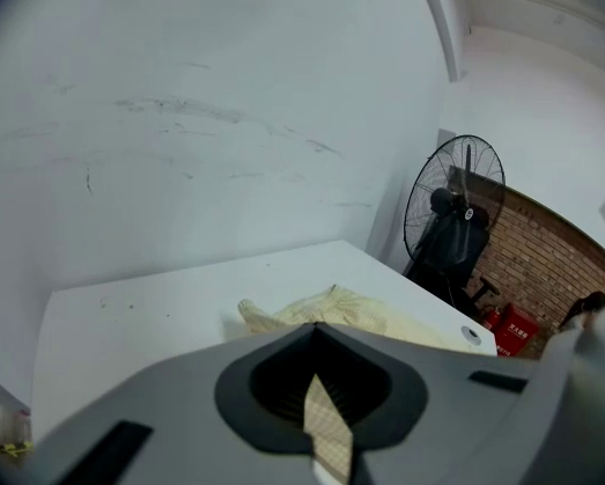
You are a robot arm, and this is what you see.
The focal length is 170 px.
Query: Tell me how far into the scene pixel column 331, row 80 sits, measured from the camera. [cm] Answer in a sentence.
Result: The camera is 31.6 cm from pixel column 331, row 80.
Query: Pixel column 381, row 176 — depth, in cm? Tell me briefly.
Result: Roughly 67.2 cm from the viewpoint.
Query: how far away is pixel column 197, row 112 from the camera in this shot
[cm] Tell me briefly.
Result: Looks like 20.9 cm.
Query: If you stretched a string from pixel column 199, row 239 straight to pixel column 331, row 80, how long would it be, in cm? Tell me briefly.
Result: Somewhere around 45.8 cm.
